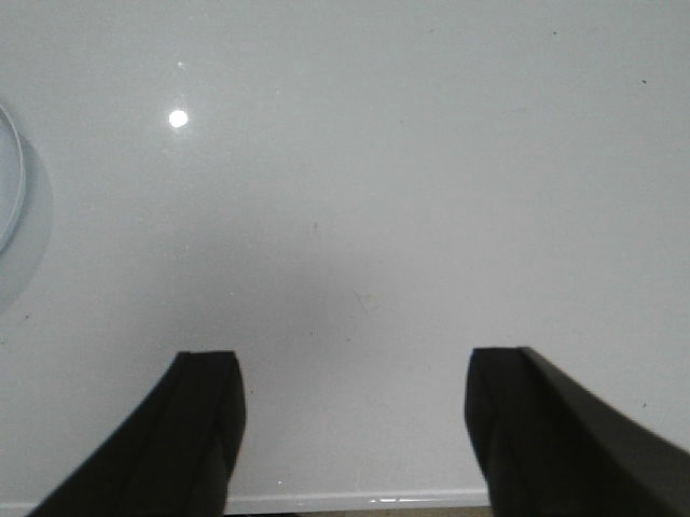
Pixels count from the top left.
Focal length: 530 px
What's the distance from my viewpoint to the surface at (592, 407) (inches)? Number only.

3.3

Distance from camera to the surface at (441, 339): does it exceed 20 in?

No.

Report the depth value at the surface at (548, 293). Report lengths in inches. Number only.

14.6

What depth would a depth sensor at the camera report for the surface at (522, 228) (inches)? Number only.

15.1

